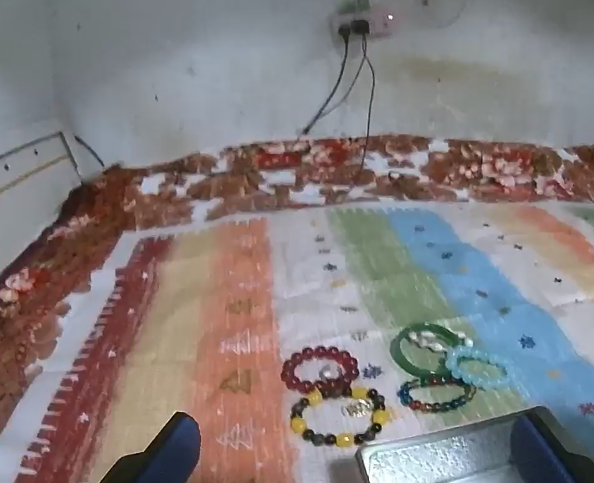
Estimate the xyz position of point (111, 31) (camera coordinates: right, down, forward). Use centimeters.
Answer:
(-62.4, -70.6, 100.8)

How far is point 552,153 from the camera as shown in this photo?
1015 mm

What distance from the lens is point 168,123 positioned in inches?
45.23

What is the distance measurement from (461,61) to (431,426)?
116.8 centimetres

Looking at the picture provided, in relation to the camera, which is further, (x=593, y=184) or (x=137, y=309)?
(x=593, y=184)

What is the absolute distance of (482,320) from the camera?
16.54 inches

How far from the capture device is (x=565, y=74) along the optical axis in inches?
41.65

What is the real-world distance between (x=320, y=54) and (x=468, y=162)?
1.806 ft

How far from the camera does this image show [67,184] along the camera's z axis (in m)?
1.036

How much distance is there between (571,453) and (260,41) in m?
1.214

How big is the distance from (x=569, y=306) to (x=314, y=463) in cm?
40.9

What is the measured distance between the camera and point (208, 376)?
1.203 ft

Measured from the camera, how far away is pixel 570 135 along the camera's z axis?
45.04 inches

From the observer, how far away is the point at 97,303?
527 millimetres

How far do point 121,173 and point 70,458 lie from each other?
953 millimetres

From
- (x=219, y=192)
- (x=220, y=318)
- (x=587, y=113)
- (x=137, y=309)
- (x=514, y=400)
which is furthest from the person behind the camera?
(x=587, y=113)

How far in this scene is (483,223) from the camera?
715mm

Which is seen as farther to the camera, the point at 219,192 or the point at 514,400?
the point at 219,192

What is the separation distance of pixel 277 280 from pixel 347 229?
0.213m

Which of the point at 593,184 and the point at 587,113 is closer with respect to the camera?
the point at 593,184

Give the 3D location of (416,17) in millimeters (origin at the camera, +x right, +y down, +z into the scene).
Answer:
(336, -729, 1019)

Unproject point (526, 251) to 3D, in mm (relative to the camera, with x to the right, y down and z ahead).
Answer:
(398, 5, 584)

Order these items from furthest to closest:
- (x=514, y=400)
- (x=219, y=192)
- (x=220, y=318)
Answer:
(x=219, y=192)
(x=220, y=318)
(x=514, y=400)
